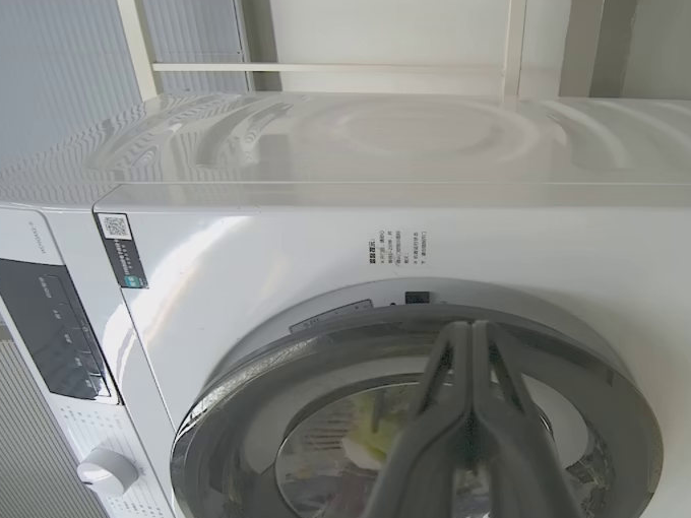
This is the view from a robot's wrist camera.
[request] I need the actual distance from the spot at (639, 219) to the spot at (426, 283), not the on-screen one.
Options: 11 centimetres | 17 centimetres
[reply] 17 centimetres
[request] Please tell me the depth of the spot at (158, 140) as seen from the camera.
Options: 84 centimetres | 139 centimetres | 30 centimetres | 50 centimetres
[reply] 50 centimetres
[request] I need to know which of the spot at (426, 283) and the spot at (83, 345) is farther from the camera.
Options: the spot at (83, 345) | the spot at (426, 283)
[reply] the spot at (83, 345)
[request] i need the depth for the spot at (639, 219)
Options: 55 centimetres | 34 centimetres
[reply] 34 centimetres
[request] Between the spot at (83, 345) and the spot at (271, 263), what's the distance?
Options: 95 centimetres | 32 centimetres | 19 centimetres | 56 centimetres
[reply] 19 centimetres
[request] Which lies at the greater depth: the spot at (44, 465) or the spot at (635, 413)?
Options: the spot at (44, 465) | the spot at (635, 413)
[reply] the spot at (44, 465)
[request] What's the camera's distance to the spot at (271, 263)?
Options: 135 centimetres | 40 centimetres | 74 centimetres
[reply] 40 centimetres
